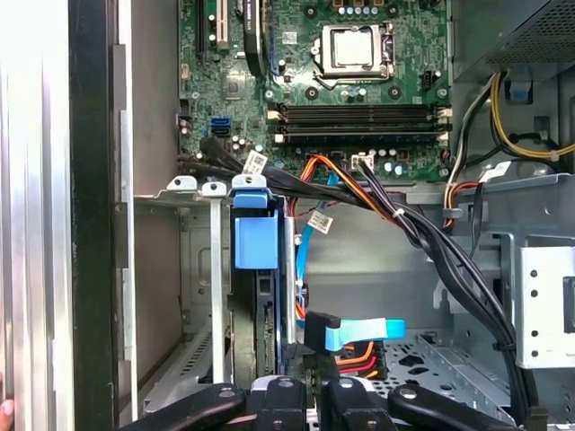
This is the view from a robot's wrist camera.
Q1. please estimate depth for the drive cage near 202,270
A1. Approximately 33.3 centimeters.

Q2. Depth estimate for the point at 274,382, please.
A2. Approximately 11.6 centimeters.

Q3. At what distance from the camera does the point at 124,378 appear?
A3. Approximately 17.1 centimeters.

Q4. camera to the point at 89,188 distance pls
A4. Approximately 16.3 centimeters.

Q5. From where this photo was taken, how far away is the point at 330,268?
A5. Approximately 34.0 centimeters.

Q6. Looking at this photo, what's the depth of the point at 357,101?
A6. Approximately 32.1 centimeters.

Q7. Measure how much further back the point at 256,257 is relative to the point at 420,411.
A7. Approximately 8.4 centimeters.

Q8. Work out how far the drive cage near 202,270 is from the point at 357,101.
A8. Approximately 21.1 centimeters.

